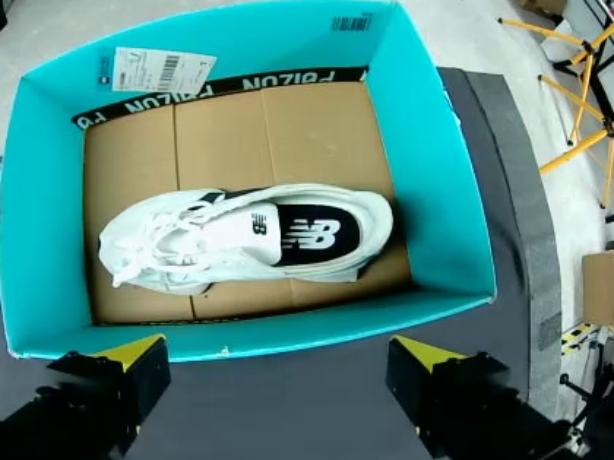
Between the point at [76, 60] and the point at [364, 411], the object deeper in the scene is the point at [364, 411].
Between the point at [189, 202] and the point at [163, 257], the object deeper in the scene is the point at [189, 202].
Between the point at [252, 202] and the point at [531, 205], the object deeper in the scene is the point at [531, 205].
